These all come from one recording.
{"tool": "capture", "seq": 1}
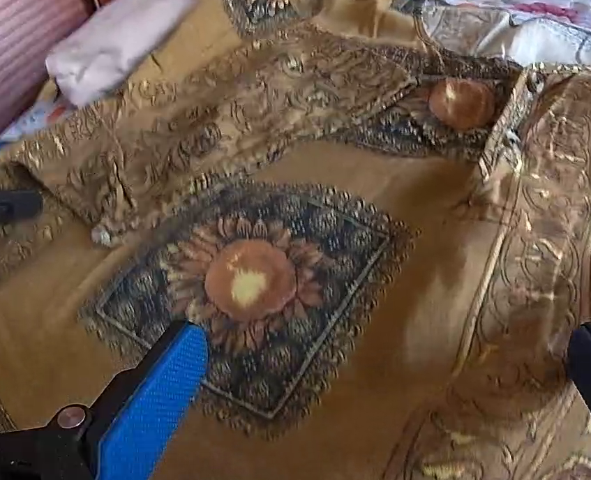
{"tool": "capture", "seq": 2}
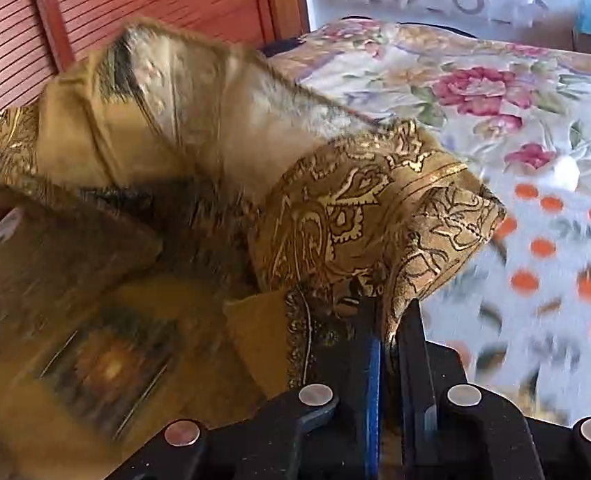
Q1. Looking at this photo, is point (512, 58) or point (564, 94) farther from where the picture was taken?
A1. Point (512, 58) is deeper.

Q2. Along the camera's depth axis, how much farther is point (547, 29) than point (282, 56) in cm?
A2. That's about 37.8 cm.

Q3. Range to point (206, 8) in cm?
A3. 107.4 cm or so.

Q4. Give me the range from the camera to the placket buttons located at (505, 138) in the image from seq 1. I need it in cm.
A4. Roughly 17.6 cm.

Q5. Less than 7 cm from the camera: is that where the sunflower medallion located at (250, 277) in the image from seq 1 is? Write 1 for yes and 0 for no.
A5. 0

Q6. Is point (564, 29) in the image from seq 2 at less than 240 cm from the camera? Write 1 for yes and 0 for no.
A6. 1

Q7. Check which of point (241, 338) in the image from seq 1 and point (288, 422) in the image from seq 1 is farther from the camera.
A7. Point (241, 338) in the image from seq 1 is farther.

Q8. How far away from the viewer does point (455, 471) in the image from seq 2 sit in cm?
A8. Its depth is about 6.8 cm.

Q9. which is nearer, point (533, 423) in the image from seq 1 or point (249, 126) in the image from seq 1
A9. Point (533, 423) in the image from seq 1 is nearer the lens.

